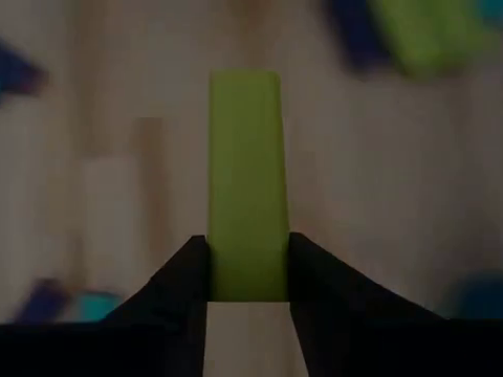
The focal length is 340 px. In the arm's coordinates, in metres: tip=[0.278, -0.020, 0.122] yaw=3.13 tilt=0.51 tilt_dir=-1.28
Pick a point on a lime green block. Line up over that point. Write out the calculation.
Lime green block: at (248, 224)
Spot straight below the gripper: (248, 250)
Error right in the image ≈ 0.002 m
Error up in the image ≈ 0.007 m
Image right, in the arm's axes = (cos(yaw), sin(yaw)) = (cos(3.13), sin(3.13)) = (-1.000, 0.012)
Image up, in the arm's axes = (-sin(yaw), cos(yaw)) = (-0.012, -1.000)
Move = error right · image right + error up · image up = 0.002 · (-1.000, 0.012) + 0.007 · (-0.012, -1.000) = (-0.002, -0.007) m
Target = tip + move = (0.278, -0.020) + (-0.002, -0.007) = (0.276, -0.027) m
Length of the move = √((-0.002)² + (-0.007)²) = 0.007 m
Lined up before the move (within 0.02 m)? 0.007 < 0.02, so yes
